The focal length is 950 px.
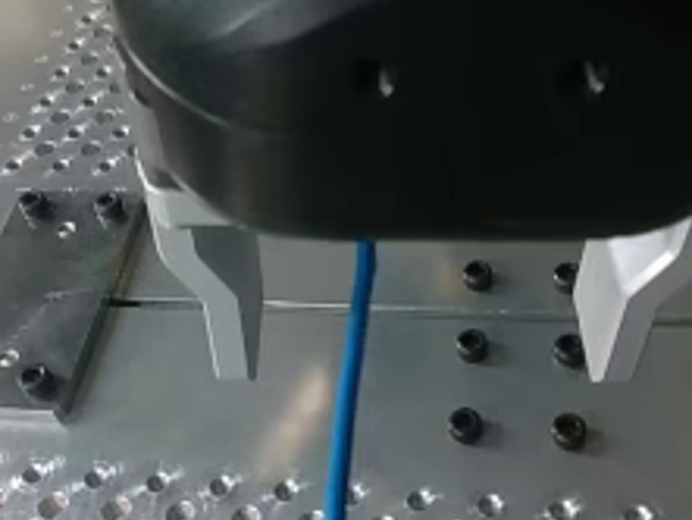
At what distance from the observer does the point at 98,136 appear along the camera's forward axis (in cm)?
40.2

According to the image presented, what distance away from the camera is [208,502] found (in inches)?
10.97

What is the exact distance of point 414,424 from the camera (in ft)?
0.945

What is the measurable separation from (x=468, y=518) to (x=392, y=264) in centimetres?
10.0

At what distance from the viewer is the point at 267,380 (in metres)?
0.306

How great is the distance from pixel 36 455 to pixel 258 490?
0.075 m

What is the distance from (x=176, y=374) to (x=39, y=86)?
0.599ft

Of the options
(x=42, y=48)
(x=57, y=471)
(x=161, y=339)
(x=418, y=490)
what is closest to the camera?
(x=418, y=490)

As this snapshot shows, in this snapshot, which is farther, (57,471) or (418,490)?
(57,471)

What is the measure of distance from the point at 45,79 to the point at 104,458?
0.208 metres

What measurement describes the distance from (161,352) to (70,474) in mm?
50

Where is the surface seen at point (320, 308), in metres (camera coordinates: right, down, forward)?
(-0.009, 0.017, 0.324)

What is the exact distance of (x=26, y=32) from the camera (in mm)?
460

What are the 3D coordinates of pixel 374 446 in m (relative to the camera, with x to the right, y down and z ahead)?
(0.009, 0.056, 0.285)

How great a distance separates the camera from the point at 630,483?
0.266m

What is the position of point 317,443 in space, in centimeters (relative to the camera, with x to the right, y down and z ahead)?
(-0.9, 5.6, 28.8)

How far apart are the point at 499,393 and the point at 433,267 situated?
0.185 feet

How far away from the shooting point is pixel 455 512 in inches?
10.49

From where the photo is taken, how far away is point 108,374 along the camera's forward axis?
317mm

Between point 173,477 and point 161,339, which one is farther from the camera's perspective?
point 161,339

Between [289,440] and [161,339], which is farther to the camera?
[161,339]

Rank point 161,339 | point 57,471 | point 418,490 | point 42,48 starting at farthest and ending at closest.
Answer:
point 42,48, point 161,339, point 57,471, point 418,490

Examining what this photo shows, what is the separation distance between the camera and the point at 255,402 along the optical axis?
0.301 meters
